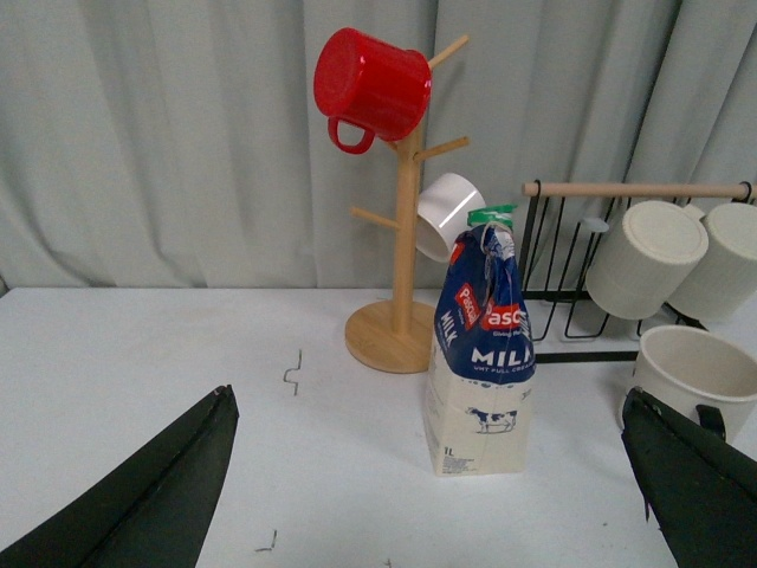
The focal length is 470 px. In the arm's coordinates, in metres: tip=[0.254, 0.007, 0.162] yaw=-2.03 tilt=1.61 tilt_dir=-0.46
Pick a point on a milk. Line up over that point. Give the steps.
Milk: at (479, 355)
Where the gripper would land: below the picture
Offset right in the picture ≈ 0.064 m
Offset up in the picture ≈ 0.179 m
Picture right, in the arm's axes = (cos(yaw), sin(yaw)) = (cos(-2.03), sin(-2.03)) = (-0.443, -0.896)
Picture up, in the arm's axes = (-sin(yaw), cos(yaw)) = (0.896, -0.443)
Move = offset right * picture right + offset up * picture up = 0.064 * (-0.443, -0.896) + 0.179 * (0.896, -0.443) = (0.132, -0.137) m
New position = tip + move = (0.254, 0.007) + (0.132, -0.137) = (0.386, -0.130) m
Length of the move = sqrt(0.132^2 + (-0.137)^2) = 0.190 m
Lined up to begin with (within 0.02 m)? 0.190 >= 0.02, so no
